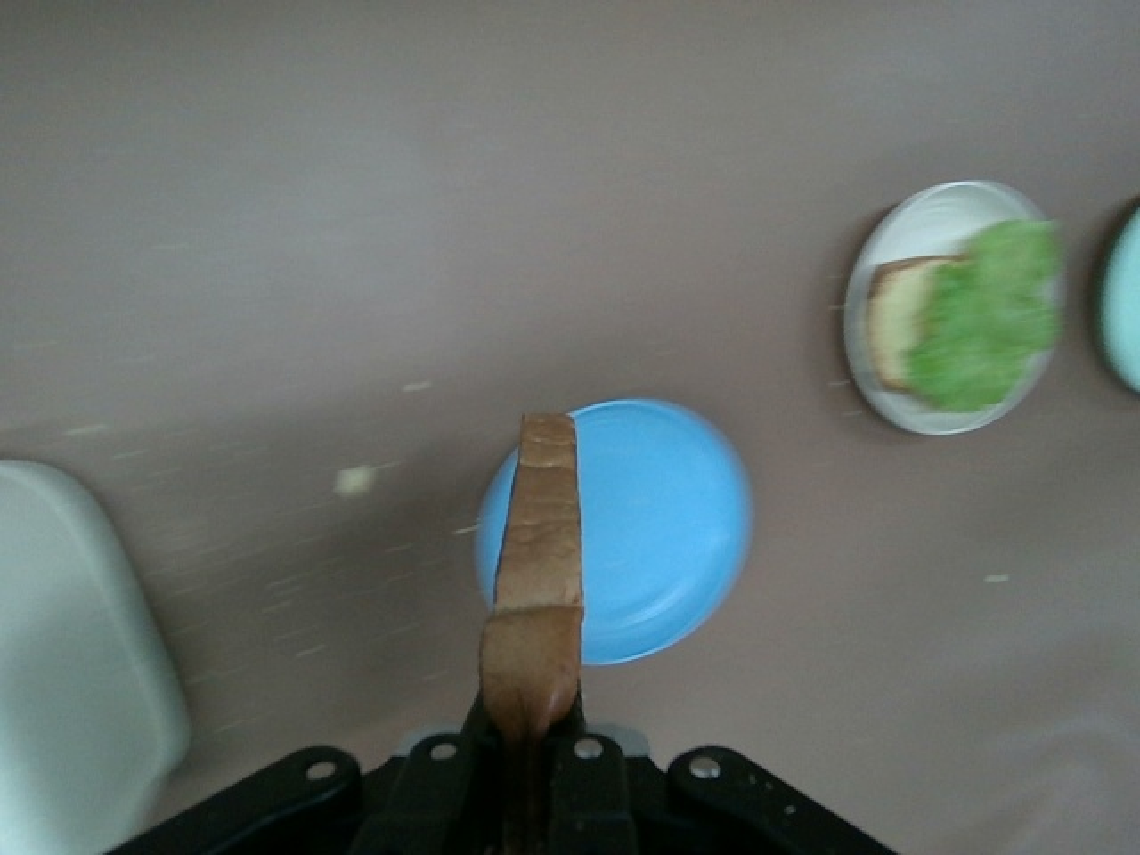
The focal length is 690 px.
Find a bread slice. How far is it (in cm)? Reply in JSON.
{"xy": [903, 284], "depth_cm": 52.5}
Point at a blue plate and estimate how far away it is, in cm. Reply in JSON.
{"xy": [663, 481], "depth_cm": 51.8}
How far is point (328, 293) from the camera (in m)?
0.44
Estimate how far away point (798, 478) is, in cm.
56.0
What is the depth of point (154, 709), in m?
0.42
